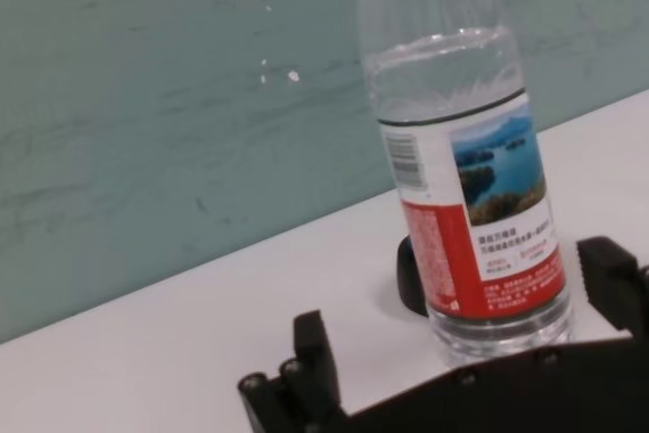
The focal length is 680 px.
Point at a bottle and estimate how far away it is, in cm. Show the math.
Position in the image: (443, 74)
Edge pixels: (382, 131), (528, 99)
Span in the image = sqrt((528 - 382)**2 + (131 - 99)**2) = 149 px
Actual span ~ 6.0 cm
Distance = focal length * actual span / span in the image = 680 * 6.0 / 149 = 27.4 cm
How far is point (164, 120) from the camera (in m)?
0.534
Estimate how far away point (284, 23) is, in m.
0.557
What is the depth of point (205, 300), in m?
0.489
